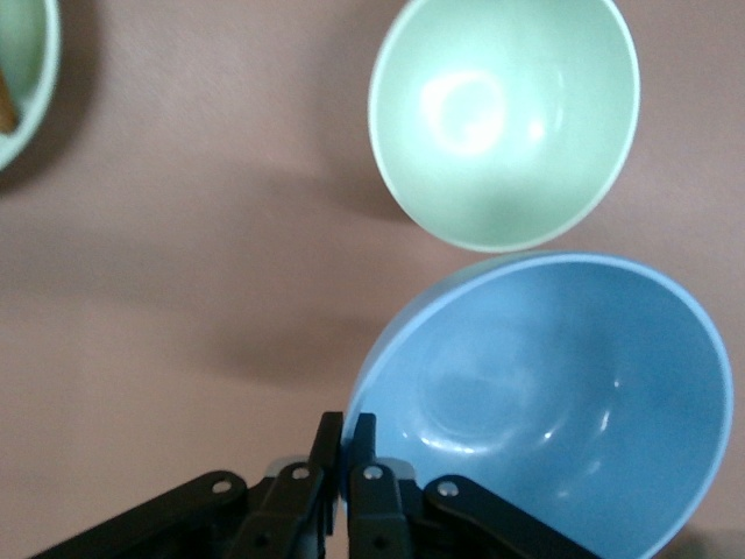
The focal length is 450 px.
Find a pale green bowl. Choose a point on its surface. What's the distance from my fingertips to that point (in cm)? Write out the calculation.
Where the fingertips would meet: at (347, 455), depth ≈ 16.4 cm
Pale green bowl: at (505, 99), depth ≈ 25.7 cm
Forward = object depth - fingertip depth = 25.7 - 16.4 = 9.3 cm
Right of the fingertips ≈ 8.4 cm
Down from the fingertips ≈ -16.8 cm
Distance = sqrt(forward^2 + right^2 + down^2) = sqrt(9.3^2 + 8.4^2 + (-16.8)^2) = 21.0 cm
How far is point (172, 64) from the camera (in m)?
0.242
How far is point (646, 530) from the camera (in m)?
0.158
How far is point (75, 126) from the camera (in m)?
0.245
